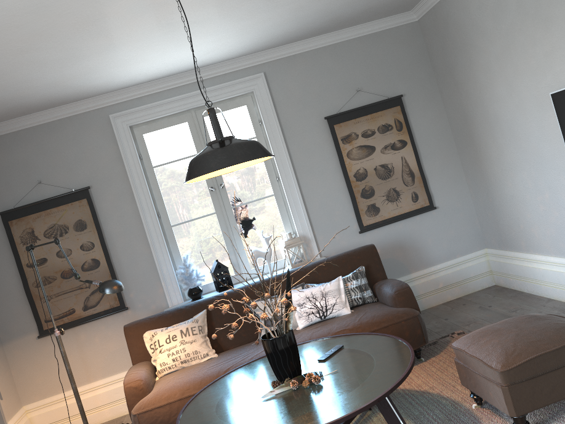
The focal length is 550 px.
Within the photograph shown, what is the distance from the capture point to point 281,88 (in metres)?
5.04

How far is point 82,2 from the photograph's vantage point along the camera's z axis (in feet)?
9.39

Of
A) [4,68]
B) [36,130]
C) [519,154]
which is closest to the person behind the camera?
[4,68]

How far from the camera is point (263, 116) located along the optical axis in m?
5.01

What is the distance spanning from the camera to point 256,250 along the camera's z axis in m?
4.83

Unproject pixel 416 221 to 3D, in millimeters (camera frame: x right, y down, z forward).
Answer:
(1284, 93, 5223)

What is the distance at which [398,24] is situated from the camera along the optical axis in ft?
17.0

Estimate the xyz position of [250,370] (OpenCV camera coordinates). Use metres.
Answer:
(-0.19, 0.96, 3.34)

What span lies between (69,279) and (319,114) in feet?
8.80

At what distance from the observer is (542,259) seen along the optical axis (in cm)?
442

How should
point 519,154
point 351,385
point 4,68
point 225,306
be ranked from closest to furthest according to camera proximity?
point 351,385
point 225,306
point 4,68
point 519,154

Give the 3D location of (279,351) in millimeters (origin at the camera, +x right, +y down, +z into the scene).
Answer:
(-15, 725, 2848)

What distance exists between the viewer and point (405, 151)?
5162 mm

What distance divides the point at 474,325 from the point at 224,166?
274cm

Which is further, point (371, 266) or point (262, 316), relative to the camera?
point (371, 266)

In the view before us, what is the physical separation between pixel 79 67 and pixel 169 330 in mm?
2036

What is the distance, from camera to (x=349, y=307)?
4161mm

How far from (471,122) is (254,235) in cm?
220

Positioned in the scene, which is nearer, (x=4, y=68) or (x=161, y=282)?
(x=4, y=68)

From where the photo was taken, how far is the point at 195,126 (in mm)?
4970

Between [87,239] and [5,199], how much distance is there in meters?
0.78

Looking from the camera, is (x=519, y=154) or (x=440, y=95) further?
(x=440, y=95)

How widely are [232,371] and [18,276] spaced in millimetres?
2393
